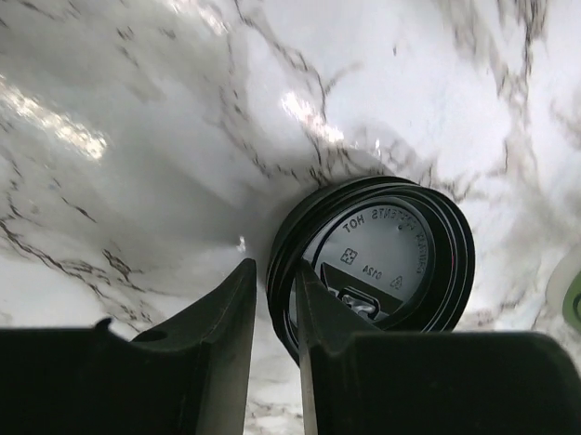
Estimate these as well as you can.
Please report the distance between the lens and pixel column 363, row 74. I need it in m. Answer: approx. 0.148 m
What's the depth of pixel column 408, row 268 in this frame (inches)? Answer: approx. 6.5 in
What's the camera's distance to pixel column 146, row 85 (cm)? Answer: approx. 12.8 cm
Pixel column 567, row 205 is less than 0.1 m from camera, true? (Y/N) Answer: N
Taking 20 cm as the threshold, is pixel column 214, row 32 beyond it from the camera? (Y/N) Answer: N
